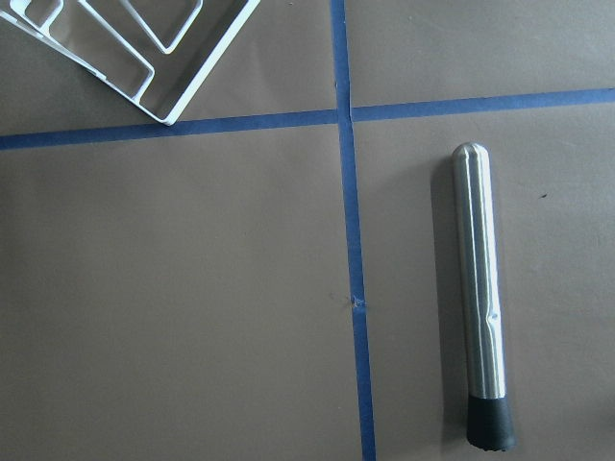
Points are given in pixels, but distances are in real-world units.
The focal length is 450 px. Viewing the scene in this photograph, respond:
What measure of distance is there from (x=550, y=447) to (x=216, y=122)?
1.109 feet

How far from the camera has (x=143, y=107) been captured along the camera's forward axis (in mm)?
311

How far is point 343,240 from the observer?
319mm

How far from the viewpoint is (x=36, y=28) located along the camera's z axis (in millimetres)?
305

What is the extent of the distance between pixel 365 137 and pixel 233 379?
19.8cm

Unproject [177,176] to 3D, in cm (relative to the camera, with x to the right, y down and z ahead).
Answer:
(-9.2, -4.0, 31.6)

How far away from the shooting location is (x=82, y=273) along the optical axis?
321mm

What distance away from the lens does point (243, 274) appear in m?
0.320

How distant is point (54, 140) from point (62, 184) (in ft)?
0.103

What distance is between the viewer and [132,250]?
0.320 metres

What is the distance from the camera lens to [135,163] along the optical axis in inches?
12.43

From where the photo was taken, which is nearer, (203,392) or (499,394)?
(499,394)

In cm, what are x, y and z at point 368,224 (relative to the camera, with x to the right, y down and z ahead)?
(4.3, -0.6, 31.8)

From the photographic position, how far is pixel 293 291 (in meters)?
0.321

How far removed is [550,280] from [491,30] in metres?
0.181

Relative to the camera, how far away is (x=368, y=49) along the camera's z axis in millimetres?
310

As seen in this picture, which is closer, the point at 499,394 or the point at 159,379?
the point at 499,394

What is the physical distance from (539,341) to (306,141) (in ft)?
0.726

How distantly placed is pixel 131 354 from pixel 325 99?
23.0cm

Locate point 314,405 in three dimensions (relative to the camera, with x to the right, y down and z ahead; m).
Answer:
(0.005, 0.126, 0.326)
